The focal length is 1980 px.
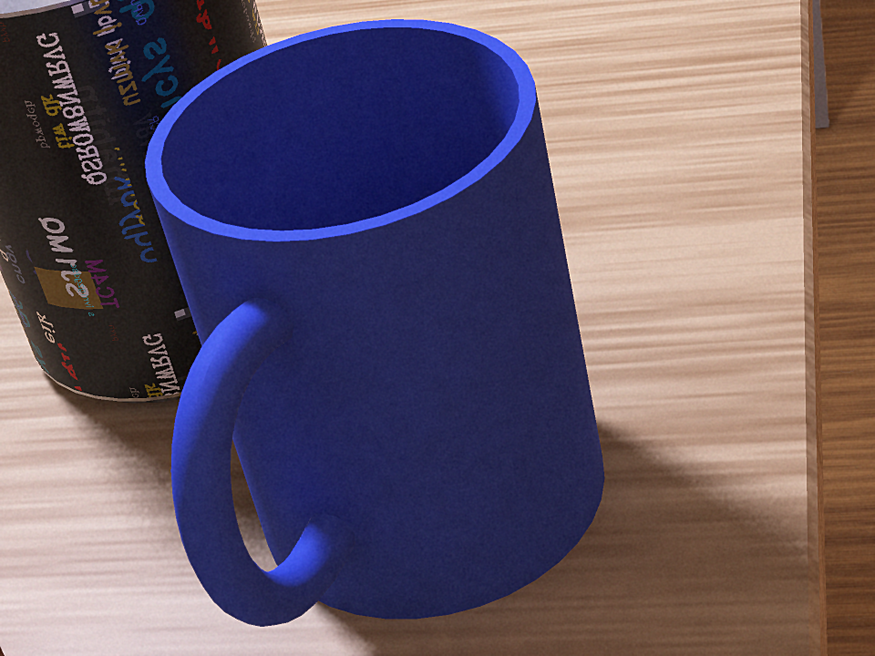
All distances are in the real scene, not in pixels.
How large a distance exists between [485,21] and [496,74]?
20.1cm

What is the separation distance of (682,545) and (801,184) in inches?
4.88

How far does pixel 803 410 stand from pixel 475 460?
0.085 meters

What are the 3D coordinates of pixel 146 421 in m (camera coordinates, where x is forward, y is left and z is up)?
(0.455, 0.067, -0.021)

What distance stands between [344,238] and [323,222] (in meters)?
0.080

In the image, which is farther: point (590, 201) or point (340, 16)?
point (340, 16)

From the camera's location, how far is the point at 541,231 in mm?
360

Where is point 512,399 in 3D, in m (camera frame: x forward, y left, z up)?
(0.366, -0.014, -0.013)

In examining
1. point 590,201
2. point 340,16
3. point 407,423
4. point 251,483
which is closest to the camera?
point 407,423

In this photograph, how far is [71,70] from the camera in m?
0.401

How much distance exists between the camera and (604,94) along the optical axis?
52.9cm

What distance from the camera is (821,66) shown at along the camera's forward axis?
174.9cm

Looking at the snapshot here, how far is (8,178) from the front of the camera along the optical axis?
42.1 cm

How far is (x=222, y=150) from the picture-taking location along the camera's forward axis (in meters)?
0.389

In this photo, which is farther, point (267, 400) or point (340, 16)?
point (340, 16)

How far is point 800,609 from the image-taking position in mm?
373

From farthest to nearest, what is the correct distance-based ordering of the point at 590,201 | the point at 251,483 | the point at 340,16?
the point at 340,16 > the point at 590,201 > the point at 251,483

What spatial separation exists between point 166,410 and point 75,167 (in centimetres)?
6.9

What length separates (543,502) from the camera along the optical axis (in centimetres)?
38.4

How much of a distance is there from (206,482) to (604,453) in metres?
0.114

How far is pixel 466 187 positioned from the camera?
1.107ft

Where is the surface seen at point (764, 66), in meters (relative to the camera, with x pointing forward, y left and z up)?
(0.525, -0.087, 0.069)

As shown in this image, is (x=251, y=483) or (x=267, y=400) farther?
(x=251, y=483)
